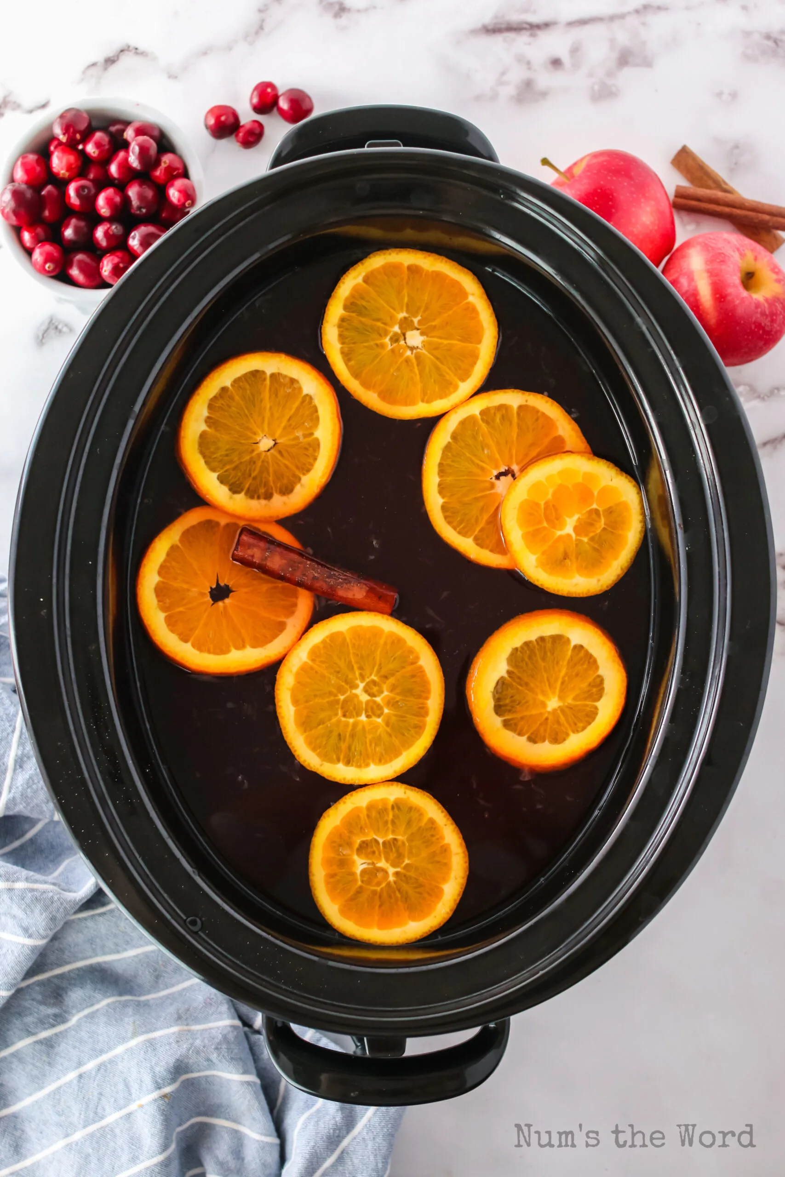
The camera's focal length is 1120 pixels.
1. How far does the camera sit from the cinnamon stick in cider near [311, 572]?
About 486 mm.
2. What is the true 3D distance from the red apple near [624, 198] to the cinnamon stick in cider near [311, 572]?
About 239 mm.
3. Taking depth into account, what's the distance between the slow cooker handle near [383, 1066] and the orange slice near [489, 466]?
About 268 mm.
4. The slow cooker handle near [383, 1066] closer than 860 mm to the lens?
Yes.
5. I need the actual distance from the black slow cooker near [231, 743] to point [617, 66], not the on-screen one.
About 396 mm.
6. Which is nearer to the camera, would you say: point [617, 66] or the black slow cooker near [231, 743]?
The black slow cooker near [231, 743].
